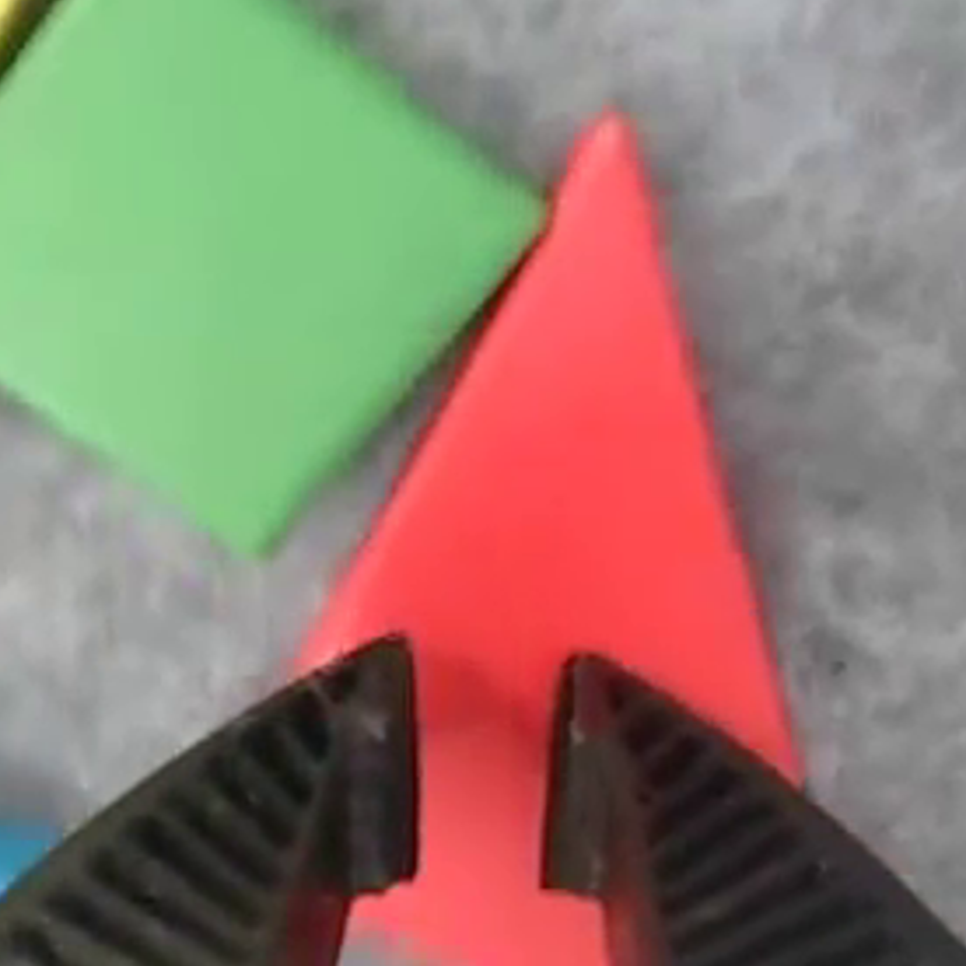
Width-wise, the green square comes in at 3.6 centimeters.
